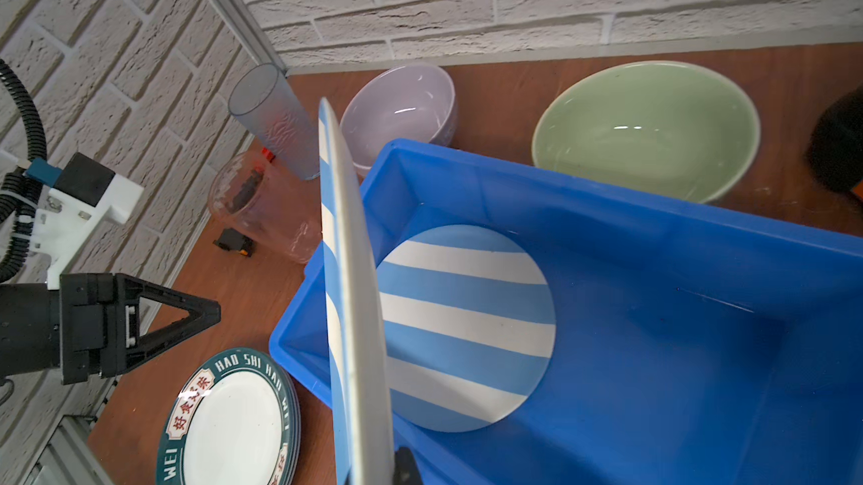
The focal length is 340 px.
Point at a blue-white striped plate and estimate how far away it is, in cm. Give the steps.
Pixel: (466, 294)
Edges: (459, 225), (478, 428)
Size in the image = √((478 - 459)² + (428 - 225)²) = 204 px
Physical size ≈ 19.6 cm
Distance from the camera = focal length × physical size / size in the image = 340 × 19.6 / 204 = 32.7 cm
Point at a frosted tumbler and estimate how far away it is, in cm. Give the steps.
Pixel: (266, 107)
Edges: (262, 143), (301, 105)
Size in the image = √((301 - 262)² + (143 - 105)²) = 54 px
Physical size ≈ 7.1 cm
Distance from the camera = focal length × physical size / size in the image = 340 × 7.1 / 54 = 44.7 cm
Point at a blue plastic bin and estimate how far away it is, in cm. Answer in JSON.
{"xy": [686, 456], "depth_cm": 24.4}
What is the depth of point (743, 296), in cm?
24.8
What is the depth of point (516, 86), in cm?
43.8
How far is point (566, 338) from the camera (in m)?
0.303
